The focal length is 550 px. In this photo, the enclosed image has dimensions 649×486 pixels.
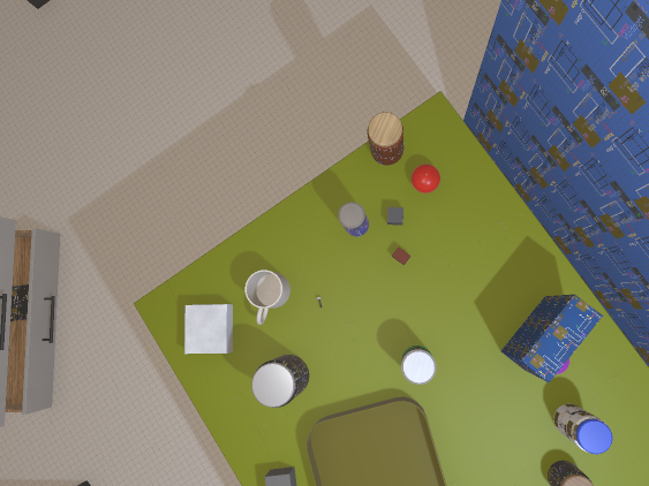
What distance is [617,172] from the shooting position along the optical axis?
3.238 ft

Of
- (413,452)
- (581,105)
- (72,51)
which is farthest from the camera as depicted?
(72,51)

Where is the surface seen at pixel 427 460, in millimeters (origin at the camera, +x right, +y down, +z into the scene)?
(212, 449, 1120)

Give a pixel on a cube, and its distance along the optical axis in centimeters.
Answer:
(280, 485), 110.9 centimeters

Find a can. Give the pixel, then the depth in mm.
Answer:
(417, 365), 1030 mm

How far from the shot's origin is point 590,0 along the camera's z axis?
0.764 meters

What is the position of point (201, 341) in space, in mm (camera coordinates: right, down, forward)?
(-264, 211, 1175)

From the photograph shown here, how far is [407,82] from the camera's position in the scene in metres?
1.842

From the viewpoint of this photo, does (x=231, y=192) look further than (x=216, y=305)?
Yes

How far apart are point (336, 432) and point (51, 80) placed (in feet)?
5.512

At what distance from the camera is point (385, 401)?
113.4 cm

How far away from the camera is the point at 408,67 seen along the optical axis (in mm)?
1847

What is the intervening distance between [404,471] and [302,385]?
28.2cm

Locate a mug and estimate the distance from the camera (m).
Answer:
(266,291), 1.208 m

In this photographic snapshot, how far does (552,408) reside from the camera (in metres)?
1.100

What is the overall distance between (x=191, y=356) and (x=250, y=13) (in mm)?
1294

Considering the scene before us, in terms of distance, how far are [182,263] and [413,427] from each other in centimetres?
105.4

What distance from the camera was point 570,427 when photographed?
0.985 meters

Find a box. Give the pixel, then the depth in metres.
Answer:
(551,334), 0.924 metres

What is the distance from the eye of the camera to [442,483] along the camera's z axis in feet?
3.644

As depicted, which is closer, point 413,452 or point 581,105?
point 581,105
